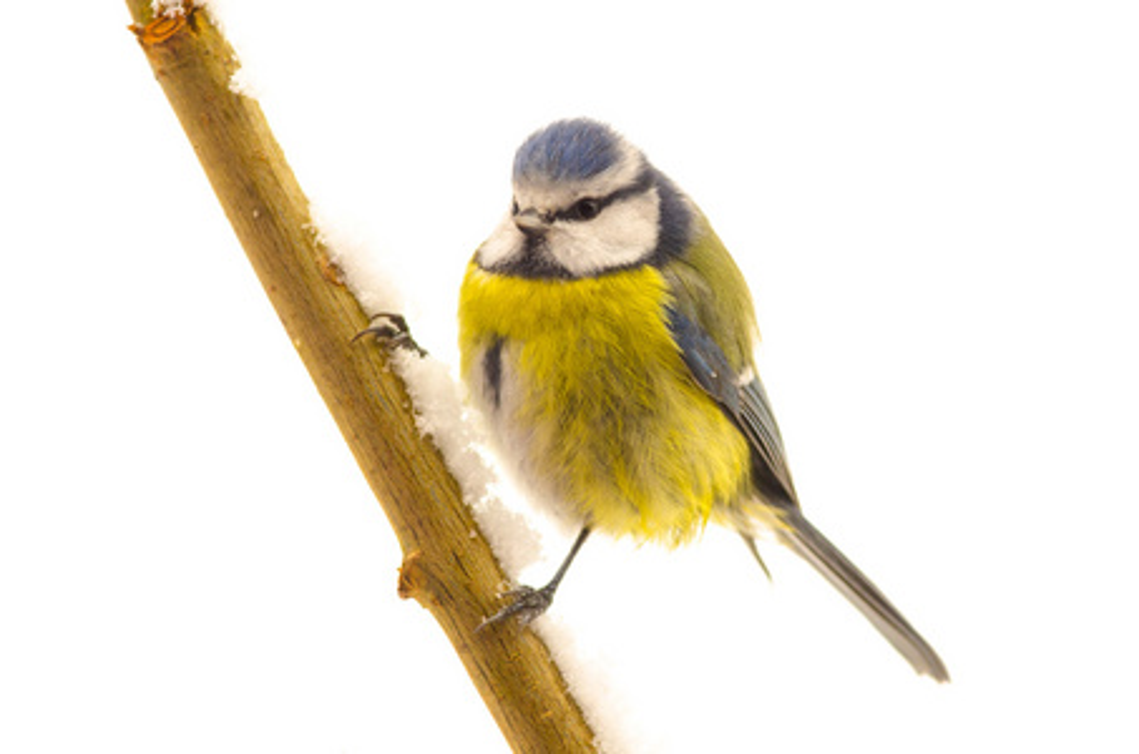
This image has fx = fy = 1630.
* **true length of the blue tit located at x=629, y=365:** 0.11 meters
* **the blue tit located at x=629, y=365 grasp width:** 0.05 meters
